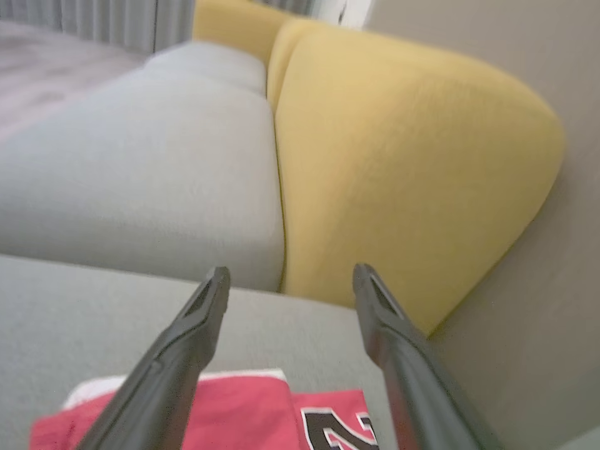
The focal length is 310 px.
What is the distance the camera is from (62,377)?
22.3cm

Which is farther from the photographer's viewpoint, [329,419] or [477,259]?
[477,259]

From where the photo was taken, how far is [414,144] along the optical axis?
388 millimetres

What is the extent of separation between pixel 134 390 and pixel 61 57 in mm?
3017

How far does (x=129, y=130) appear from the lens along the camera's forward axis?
0.660 metres

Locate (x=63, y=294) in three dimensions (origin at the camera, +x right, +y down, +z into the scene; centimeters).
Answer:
(-24.0, 7.0, 29.4)

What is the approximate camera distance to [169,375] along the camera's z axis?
65 mm

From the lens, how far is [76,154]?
1.746ft

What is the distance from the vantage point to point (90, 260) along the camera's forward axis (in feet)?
1.525

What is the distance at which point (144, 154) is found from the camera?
595 mm

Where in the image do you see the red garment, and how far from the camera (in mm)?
(236, 415), 181 mm

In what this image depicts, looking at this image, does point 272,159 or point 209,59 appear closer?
point 272,159

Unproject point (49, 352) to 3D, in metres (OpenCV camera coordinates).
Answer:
(-0.210, 0.107, 0.237)

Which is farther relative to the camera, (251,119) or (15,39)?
(15,39)

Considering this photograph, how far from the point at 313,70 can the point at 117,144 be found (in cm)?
53.4

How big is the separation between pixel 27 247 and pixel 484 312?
75.3 cm

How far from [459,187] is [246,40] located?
8.054 ft

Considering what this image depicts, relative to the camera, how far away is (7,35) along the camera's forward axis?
2335mm
